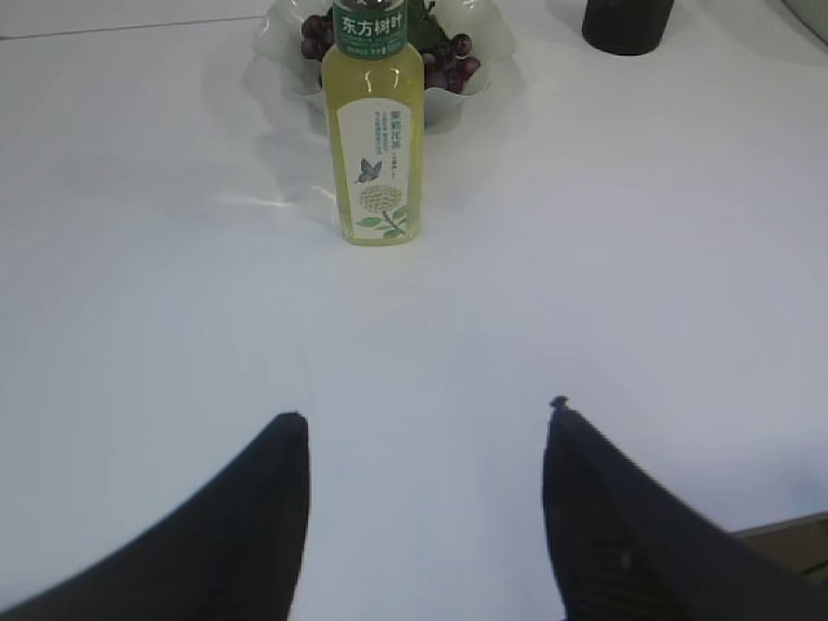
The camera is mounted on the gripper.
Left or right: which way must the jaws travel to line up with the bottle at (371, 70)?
Left
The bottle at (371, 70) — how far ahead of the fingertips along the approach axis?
28.1 cm
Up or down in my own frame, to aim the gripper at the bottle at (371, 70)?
Up
